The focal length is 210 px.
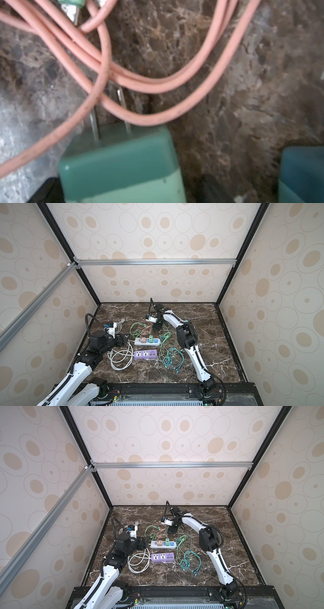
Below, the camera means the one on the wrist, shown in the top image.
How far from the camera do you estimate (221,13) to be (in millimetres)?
88

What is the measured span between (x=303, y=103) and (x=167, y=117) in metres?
0.065

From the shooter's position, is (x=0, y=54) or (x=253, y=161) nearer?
(x=0, y=54)

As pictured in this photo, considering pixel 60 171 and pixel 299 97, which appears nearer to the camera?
pixel 60 171

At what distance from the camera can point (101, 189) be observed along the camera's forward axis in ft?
0.243

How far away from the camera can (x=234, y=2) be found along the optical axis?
9.0 cm

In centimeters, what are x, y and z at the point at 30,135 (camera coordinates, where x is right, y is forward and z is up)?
(-6.0, 9.3, -1.5)

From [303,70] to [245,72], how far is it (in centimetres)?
2.6

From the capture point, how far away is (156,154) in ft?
0.246

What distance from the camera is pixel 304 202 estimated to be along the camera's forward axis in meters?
0.097

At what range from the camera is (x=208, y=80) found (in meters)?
0.089

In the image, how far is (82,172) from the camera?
0.237 ft

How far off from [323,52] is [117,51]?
0.300 ft

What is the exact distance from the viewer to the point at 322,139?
0.370 feet

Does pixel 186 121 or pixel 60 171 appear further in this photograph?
pixel 186 121

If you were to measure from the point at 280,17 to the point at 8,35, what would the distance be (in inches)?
4.77

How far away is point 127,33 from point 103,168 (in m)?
0.052

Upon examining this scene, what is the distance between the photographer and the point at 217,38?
9.2cm

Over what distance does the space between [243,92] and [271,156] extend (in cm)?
3.0

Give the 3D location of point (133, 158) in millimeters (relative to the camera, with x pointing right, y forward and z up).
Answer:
(-10, 74, -17)

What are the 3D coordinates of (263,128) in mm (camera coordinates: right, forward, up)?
(44, 108, -10)
